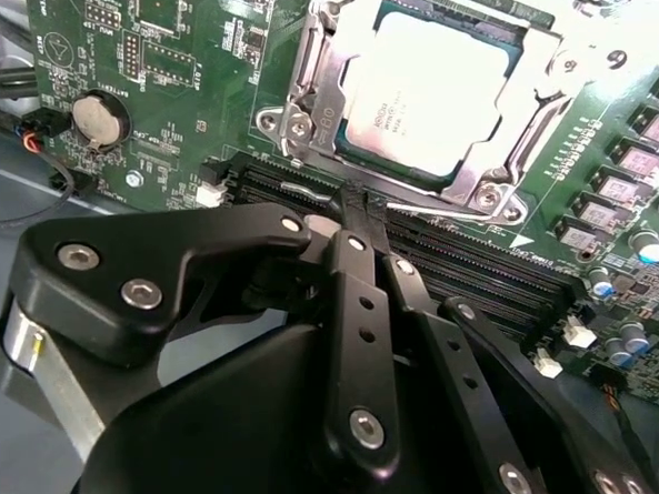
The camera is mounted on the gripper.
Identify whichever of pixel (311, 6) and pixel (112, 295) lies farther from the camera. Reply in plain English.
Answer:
Farther: pixel (311, 6)
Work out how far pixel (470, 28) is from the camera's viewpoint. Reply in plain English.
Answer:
12.4 cm from the camera.
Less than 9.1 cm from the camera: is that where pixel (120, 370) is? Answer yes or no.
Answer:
Yes
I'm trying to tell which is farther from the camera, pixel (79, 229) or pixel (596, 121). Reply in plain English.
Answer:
pixel (596, 121)
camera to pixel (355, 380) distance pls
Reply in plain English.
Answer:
It's roughly 7.0 cm from the lens.
